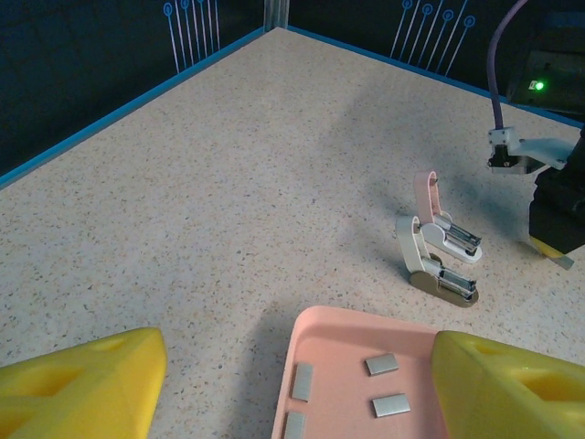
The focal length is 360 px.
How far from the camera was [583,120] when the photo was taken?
594mm

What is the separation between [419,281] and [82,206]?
347 mm

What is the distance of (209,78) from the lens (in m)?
0.56

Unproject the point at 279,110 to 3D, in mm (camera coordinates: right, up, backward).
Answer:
(-19, 159, -521)

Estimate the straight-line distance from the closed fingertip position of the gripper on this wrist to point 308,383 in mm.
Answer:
200

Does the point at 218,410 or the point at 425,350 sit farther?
the point at 425,350

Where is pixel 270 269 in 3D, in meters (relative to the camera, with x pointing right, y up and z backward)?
(-0.021, -0.048, -0.341)

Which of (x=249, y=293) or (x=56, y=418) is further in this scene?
(x=249, y=293)

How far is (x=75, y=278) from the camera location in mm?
314

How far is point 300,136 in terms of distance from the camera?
0.48 metres

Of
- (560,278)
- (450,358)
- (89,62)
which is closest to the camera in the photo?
(450,358)

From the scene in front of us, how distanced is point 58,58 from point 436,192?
447 millimetres

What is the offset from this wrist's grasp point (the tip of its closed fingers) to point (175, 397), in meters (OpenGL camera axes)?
(-0.088, -0.097, -0.167)

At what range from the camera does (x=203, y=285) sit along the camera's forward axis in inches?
12.68

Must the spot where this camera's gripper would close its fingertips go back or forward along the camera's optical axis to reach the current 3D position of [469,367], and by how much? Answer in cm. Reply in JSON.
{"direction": "back", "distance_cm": 1.9}

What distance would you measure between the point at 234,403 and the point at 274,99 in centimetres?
42.2

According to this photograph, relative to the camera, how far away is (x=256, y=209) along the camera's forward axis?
38.8 centimetres

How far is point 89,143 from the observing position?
43.3 cm

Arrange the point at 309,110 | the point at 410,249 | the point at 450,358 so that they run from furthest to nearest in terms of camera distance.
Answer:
the point at 309,110
the point at 410,249
the point at 450,358

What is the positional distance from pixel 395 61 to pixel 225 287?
57.3 centimetres

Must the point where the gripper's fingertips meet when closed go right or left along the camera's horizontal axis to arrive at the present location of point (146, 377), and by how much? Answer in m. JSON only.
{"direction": "left", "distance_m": 0.036}

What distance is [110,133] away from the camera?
44.9cm

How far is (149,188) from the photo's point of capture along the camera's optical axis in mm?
393

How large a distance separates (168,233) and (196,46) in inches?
15.32

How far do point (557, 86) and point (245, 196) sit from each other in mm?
301

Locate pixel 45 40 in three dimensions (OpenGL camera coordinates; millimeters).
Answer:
(-271, 195, -386)

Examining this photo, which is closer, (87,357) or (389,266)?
(87,357)
